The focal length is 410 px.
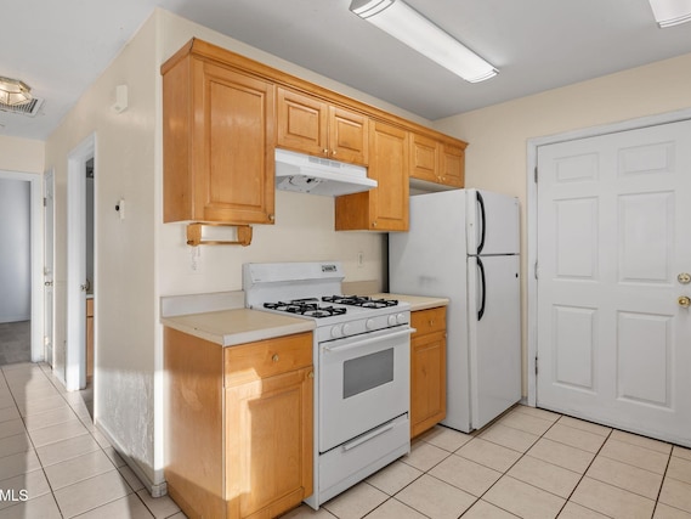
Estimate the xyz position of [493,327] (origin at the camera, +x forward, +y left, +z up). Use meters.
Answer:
(3.04, -1.07, -0.49)

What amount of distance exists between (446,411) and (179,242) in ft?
7.01

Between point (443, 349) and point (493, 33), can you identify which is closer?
point (493, 33)

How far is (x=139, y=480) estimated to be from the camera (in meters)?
2.21

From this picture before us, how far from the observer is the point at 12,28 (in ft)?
7.12

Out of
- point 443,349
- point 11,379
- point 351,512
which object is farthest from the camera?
point 11,379

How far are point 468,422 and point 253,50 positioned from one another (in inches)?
110

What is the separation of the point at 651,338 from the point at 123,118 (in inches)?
145

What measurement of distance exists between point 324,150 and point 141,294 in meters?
1.33

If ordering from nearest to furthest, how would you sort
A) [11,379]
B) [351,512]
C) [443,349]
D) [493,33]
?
[351,512] → [493,33] → [443,349] → [11,379]

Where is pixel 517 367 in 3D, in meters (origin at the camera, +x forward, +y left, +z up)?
(3.36, -1.38, -0.87)

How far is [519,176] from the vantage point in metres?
3.45

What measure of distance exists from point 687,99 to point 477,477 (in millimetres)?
2705

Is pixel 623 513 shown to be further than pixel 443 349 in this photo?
No

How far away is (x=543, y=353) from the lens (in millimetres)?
3351

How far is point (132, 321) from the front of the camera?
2290 mm

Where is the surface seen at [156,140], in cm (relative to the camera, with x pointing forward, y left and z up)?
(207, 97, 61)

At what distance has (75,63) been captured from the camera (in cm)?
258

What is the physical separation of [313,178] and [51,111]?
2.65 metres

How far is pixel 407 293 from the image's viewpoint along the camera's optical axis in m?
3.22

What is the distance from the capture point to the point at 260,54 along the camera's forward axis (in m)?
2.52

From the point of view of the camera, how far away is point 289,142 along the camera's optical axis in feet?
7.52
